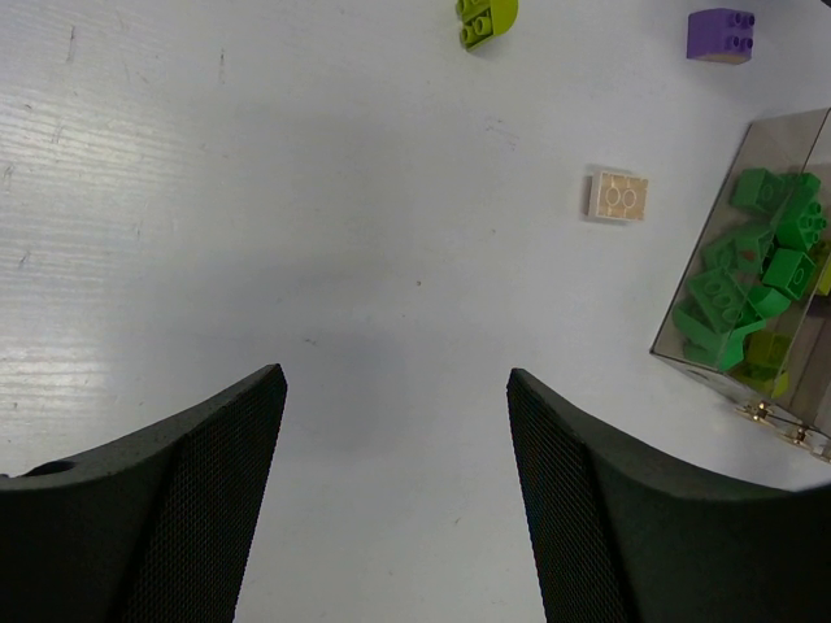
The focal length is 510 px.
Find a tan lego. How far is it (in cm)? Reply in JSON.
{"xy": [620, 195], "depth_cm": 35.4}
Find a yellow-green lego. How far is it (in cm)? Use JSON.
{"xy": [483, 20], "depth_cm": 28.2}
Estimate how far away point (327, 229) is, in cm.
29.1
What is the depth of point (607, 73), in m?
0.356
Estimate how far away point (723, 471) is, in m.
0.498
